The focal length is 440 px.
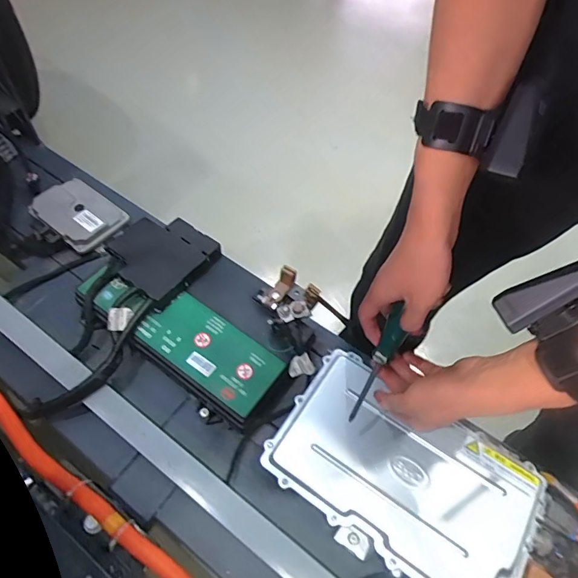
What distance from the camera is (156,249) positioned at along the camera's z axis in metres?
0.710

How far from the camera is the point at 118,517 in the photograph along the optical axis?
21.10 inches

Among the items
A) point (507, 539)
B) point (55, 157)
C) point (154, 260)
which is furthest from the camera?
point (55, 157)

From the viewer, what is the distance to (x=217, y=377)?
64.0 centimetres

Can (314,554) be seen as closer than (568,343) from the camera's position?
No

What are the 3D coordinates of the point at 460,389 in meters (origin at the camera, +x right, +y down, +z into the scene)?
(0.145, 0.085, 0.374)

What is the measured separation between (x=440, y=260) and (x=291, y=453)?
0.331 metres

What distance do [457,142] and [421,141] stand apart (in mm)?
31

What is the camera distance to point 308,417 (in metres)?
0.601

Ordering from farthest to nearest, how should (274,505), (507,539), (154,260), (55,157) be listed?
1. (55,157)
2. (154,260)
3. (274,505)
4. (507,539)

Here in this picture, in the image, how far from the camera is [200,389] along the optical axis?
0.639 meters

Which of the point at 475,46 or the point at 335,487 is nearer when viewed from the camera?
the point at 475,46

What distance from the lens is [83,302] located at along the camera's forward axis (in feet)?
2.344

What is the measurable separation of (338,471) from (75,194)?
0.672m

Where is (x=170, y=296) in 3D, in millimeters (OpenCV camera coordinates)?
(-183, 12, 682)

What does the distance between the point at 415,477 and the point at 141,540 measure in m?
0.345

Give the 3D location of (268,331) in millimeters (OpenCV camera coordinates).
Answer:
(-31, 65, 687)

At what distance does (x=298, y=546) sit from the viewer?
580 millimetres

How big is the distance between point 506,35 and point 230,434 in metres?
0.578

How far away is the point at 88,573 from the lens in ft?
1.691

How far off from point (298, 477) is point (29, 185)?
2.399 feet

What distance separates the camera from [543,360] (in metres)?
0.325

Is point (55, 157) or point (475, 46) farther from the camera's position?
point (55, 157)
